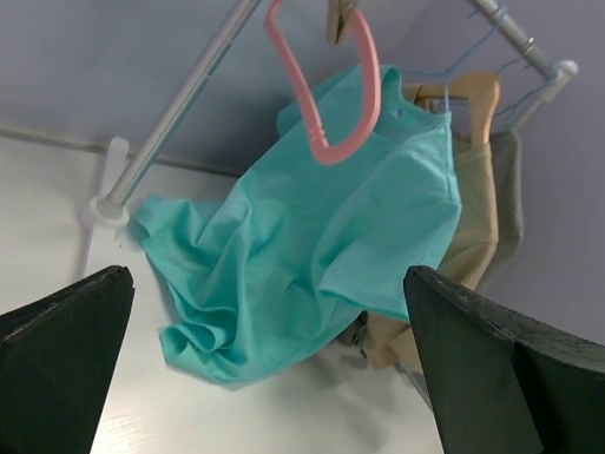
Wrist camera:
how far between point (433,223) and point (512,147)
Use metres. 0.241 metres
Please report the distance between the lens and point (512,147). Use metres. 0.667 metres
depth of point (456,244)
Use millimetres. 564 millimetres
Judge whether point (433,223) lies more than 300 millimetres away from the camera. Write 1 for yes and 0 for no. 1
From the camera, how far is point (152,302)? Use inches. 22.4 inches
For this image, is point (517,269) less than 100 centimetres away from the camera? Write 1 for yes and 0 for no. 1
